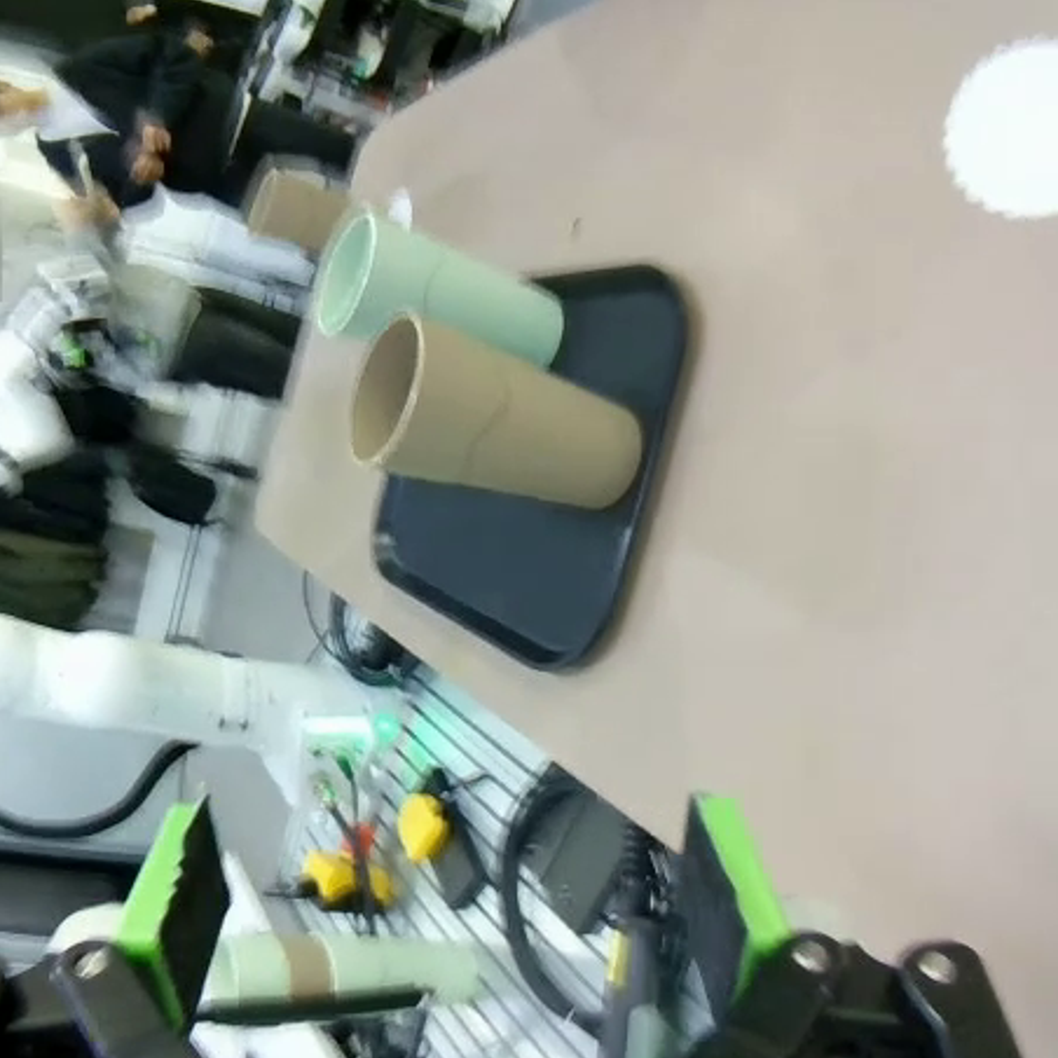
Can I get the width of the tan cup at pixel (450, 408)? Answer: 7.3 cm, roughly.
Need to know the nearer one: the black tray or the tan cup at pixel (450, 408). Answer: The tan cup is closer to the camera.
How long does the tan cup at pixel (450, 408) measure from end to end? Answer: I'd guess 16.8 cm.
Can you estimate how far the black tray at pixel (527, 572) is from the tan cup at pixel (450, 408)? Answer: Roughly 18.3 cm.
